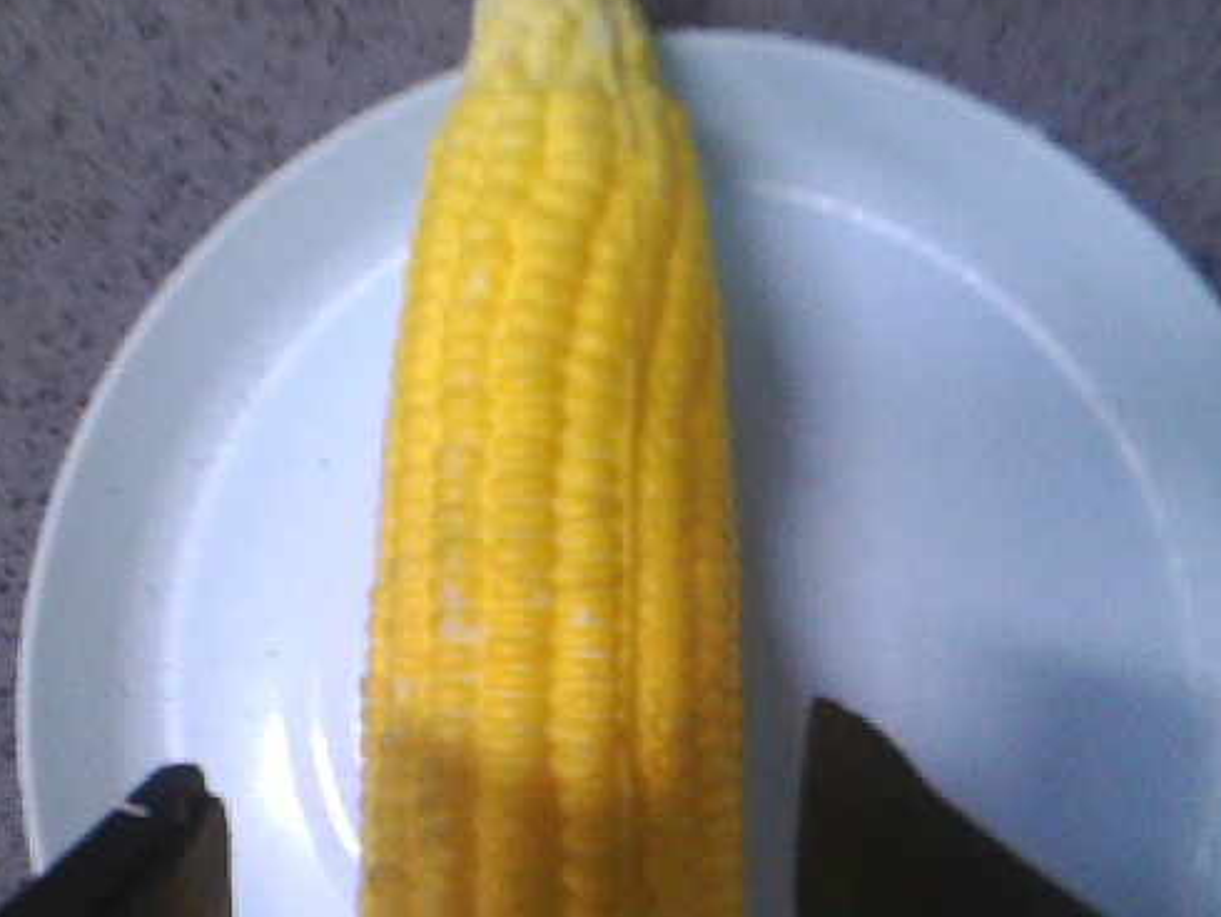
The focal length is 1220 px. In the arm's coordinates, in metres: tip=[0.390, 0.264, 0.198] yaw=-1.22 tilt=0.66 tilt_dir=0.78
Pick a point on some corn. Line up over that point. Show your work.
Corn: at (549, 888)
Spot straight below the gripper: (574, 840)
Gap right in the image ≈ -0.003 m
Gap up in the image ≈ -0.005 m
Image right, in the arm's axes = (cos(yaw), sin(yaw)) = (cos(-1.22), sin(-1.22)) = (0.344, -0.939)
Image up, in the arm's axes = (-sin(yaw), cos(yaw)) = (0.939, 0.344)
Move = gap right × image right + gap up × image up = -0.003 × (0.344, -0.939) + (-0.005) × (0.939, 0.344) = (-0.006, 0.001) m
Goal = tip + move = (0.390, 0.264) + (-0.006, 0.001) = (0.384, 0.265) m
Length of the move = √((-0.006)² + 0.001²) = 0.006 m
Lined up to begin with (within 0.02 m)? 0.006 < 0.02, so yes
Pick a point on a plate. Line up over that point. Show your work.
Plate: at (1020, 462)
Spot straight below the gripper: (574, 840)
Gap right in the image ≈ 0.053 m
Gap up in the image ≈ 0.048 m
Image right, in the arm's axes = (cos(yaw), sin(yaw)) = (cos(-1.22), sin(-1.22)) = (0.344, -0.939)
Image up, in the arm's axes = (-sin(yaw), cos(yaw)) = (0.939, 0.344)
Move = gap right × image right + gap up × image up = 0.053 × (0.344, -0.939) + 0.048 × (0.939, 0.344) = (0.063, -0.033) m
Goal = tip + move = (0.390, 0.264) + (0.063, -0.033) = (0.453, 0.231) m
Length of the move = √(0.063² + (-0.033)²) = 0.071 m
Lined up to begin with (within 0.02 m)? 0.071 ≥ 0.02, so no
